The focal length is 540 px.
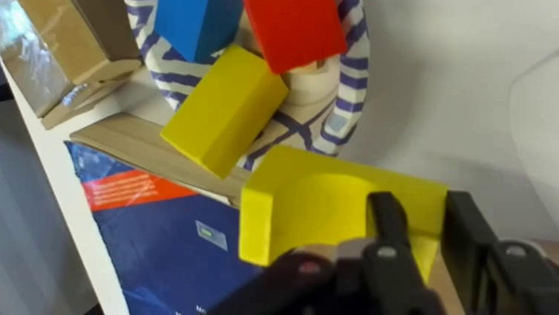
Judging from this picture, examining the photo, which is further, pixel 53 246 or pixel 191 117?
pixel 53 246

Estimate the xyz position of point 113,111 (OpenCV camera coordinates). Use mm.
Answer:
(-127, -35, 432)

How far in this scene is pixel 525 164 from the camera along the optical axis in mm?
217

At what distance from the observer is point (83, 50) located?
0.301m

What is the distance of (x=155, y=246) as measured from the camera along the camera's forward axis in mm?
398

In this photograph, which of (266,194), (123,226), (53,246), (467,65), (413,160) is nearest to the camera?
(266,194)

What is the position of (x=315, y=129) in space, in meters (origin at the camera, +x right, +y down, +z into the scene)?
(0.018, -0.014, 0.265)

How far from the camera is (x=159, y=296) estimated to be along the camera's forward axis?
439 mm

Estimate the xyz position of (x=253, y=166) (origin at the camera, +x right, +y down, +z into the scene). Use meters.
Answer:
(-0.013, 0.005, 0.290)

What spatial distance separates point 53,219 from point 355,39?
85.4 cm

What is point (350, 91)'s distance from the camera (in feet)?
0.723

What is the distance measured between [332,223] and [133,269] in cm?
30.4

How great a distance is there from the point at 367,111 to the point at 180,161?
14.6 centimetres

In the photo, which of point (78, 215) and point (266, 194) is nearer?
point (266, 194)

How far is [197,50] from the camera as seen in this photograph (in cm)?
27.4

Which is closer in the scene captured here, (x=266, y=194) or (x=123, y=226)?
(x=266, y=194)

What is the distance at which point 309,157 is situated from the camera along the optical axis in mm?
186

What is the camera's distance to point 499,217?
236 millimetres

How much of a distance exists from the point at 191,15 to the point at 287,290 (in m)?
0.183

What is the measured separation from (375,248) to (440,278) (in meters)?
0.082

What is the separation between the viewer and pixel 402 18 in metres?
0.228

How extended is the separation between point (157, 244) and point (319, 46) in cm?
24.0

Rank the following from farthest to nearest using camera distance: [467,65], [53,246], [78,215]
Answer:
[53,246], [78,215], [467,65]
